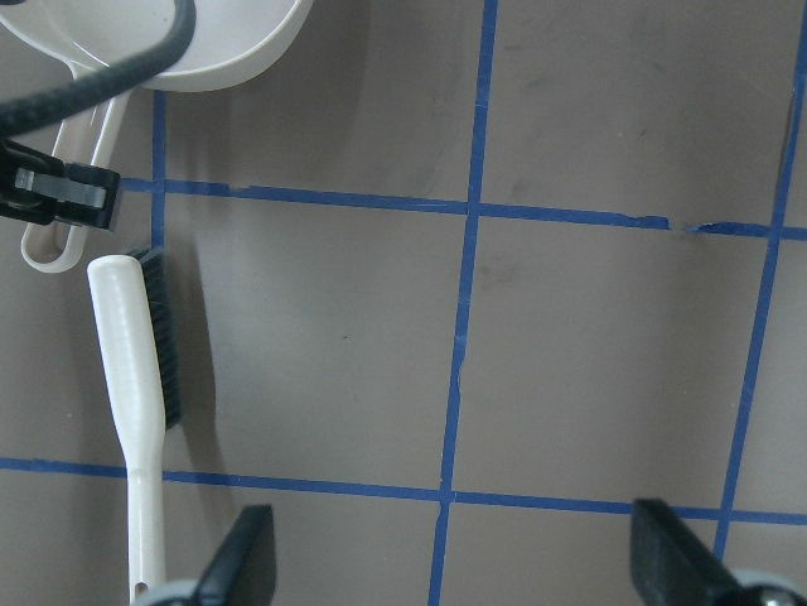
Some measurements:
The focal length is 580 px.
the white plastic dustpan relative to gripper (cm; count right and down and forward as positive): (-13.5, -22.9, 29.5)
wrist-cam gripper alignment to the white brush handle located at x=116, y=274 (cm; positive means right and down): (-21.5, -5.5)
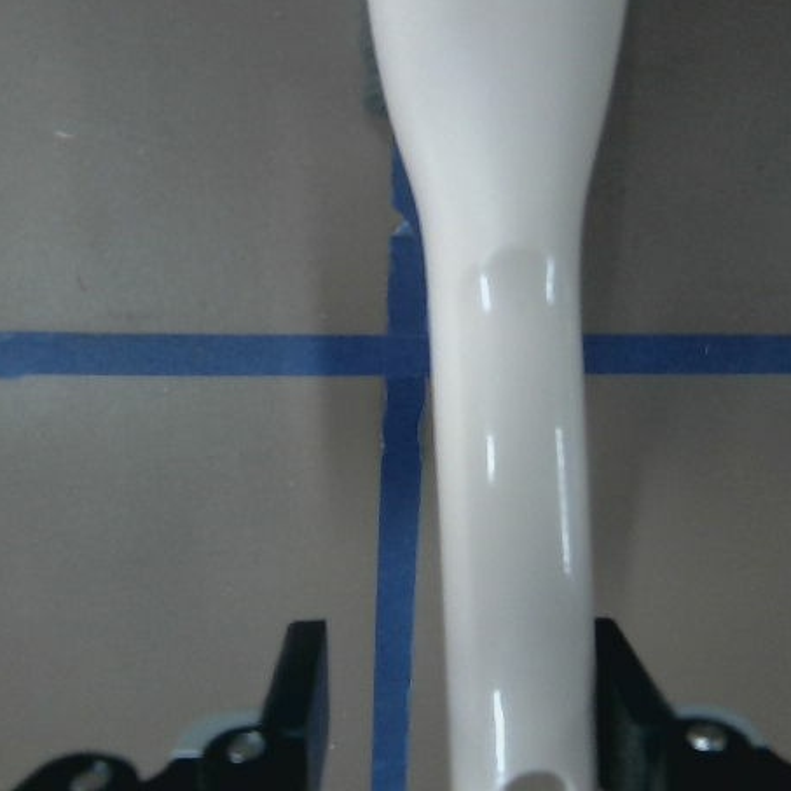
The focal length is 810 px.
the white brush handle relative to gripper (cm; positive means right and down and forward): (0.2, -10.9, -3.9)
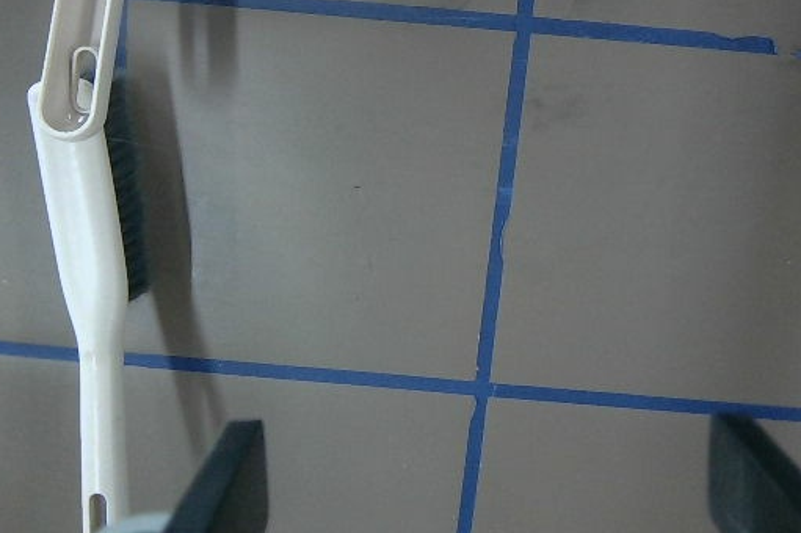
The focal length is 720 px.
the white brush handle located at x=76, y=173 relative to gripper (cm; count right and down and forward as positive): (-20.8, -3.4, 24.5)
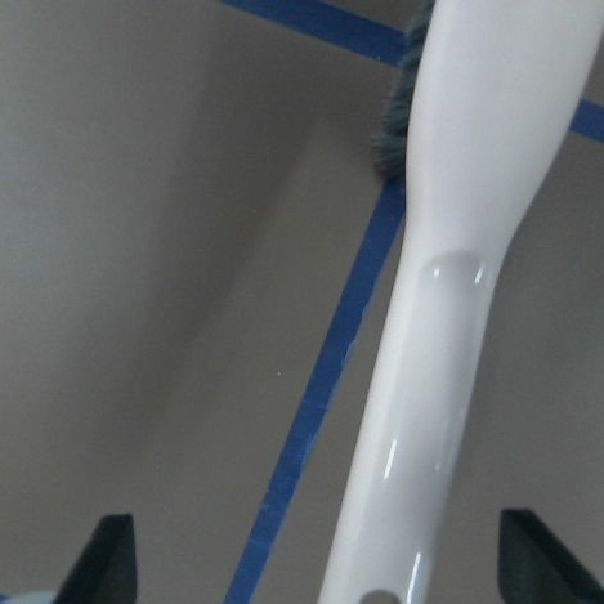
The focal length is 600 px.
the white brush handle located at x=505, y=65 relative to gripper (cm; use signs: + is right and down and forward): (4.2, -11.6, -1.4)
